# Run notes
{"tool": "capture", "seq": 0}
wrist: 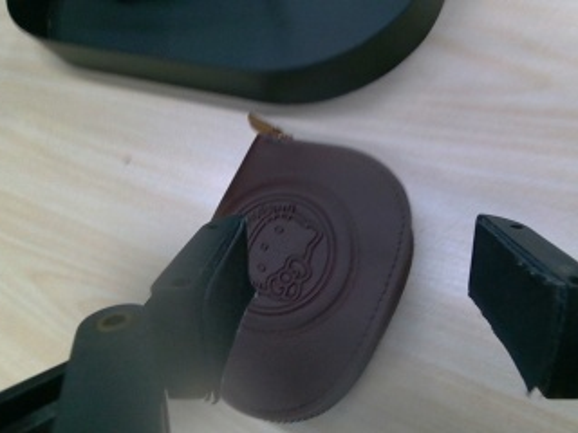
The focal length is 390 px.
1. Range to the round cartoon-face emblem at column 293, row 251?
6.0 inches
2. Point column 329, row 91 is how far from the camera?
7.6 inches
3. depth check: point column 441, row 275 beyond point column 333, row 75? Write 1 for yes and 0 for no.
0
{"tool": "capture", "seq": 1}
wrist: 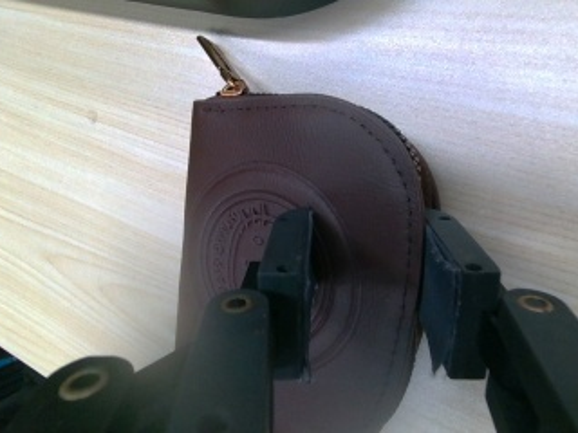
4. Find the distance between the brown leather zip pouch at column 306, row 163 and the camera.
3.7 inches
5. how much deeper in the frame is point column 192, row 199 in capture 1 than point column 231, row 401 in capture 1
2.8 inches
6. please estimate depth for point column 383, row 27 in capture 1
4.8 inches
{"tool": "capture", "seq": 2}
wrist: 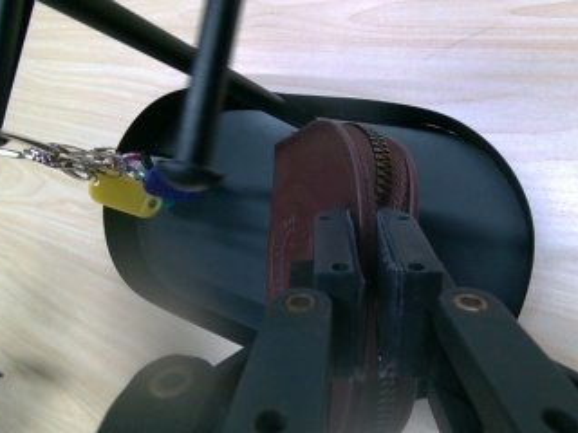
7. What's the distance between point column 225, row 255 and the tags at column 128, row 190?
3.0 inches
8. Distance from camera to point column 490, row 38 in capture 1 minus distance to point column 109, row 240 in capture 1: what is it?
-3.4 inches
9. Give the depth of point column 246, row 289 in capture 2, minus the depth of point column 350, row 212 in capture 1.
7.2 inches
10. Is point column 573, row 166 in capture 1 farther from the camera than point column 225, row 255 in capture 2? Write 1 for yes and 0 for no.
0
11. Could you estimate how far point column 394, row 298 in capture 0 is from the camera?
5.6 inches
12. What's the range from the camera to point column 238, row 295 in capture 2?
10.9 inches
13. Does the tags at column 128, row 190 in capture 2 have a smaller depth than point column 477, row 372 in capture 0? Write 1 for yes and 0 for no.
0
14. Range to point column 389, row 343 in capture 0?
6.1 inches
